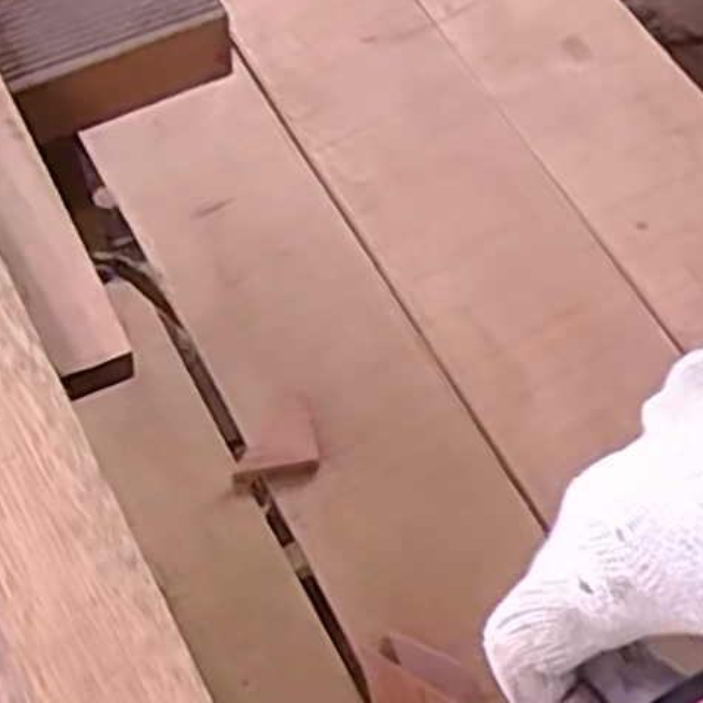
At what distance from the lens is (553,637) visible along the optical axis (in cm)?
35.3

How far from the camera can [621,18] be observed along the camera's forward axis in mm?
1206

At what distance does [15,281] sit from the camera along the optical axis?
44.9 centimetres

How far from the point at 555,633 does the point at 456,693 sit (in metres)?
0.543

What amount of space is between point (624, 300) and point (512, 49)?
0.303m

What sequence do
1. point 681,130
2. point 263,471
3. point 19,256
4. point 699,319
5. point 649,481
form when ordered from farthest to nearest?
point 681,130
point 699,319
point 263,471
point 19,256
point 649,481

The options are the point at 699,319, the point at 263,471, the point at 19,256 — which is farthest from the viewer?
the point at 699,319

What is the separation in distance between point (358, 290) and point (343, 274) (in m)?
0.021

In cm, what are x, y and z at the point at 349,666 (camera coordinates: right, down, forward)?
(-0.2, 23.4, 88.0)

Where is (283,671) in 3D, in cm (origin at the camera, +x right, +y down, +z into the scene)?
(-5.1, 23.7, 87.3)

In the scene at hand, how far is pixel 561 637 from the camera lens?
0.352 metres

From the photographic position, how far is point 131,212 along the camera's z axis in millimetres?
1062

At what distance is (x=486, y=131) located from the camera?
3.718ft

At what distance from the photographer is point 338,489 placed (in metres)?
0.942

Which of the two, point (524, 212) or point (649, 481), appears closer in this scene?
point (649, 481)

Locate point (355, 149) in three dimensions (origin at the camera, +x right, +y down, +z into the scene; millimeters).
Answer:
(4, -194, 1111)

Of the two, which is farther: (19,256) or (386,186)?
(386,186)

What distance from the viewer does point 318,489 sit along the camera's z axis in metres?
0.939

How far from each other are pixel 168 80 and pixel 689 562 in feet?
1.198

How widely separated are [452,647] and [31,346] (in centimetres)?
55.2

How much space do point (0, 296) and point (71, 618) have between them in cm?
12.6

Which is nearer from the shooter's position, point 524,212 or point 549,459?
point 549,459

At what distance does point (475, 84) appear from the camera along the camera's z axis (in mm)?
1158
